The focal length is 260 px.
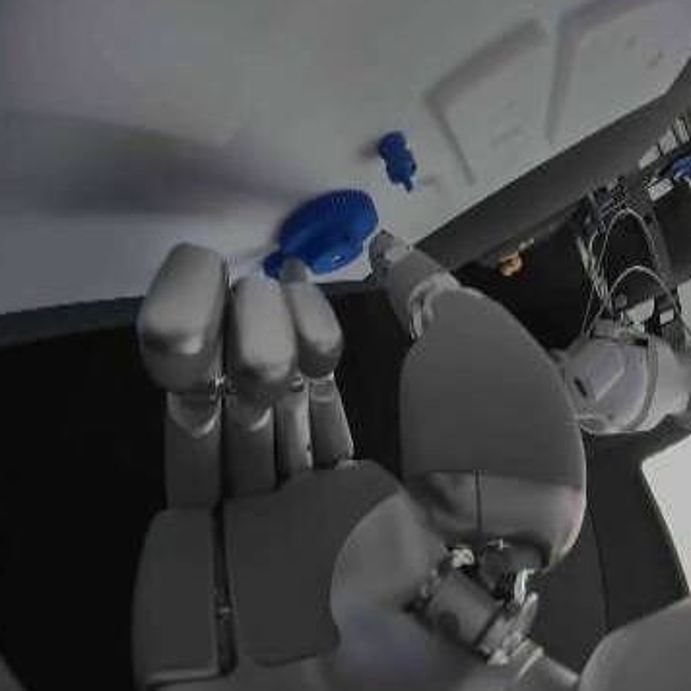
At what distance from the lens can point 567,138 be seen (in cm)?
12.9

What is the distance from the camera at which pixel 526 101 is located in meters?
0.09

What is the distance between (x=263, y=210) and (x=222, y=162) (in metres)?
0.04

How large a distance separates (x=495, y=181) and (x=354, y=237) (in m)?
0.14

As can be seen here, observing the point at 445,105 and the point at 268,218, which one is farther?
the point at 268,218

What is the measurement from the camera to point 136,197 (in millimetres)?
69

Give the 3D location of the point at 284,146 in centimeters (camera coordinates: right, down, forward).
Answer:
(-2.3, -5.7, 8.2)

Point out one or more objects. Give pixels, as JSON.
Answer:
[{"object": "board", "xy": [189, 22]}]

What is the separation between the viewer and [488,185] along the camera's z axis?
17.7cm

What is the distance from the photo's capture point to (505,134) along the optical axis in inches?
4.30

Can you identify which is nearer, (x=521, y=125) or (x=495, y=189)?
(x=521, y=125)

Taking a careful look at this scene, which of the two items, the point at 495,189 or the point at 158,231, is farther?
the point at 495,189

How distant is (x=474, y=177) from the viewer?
15.5cm

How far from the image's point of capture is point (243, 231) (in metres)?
0.12

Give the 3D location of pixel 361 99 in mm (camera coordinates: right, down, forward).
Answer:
(5, -68, 74)

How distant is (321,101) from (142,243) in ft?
0.29

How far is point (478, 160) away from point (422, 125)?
2.34 inches

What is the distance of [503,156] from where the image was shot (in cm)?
13.5
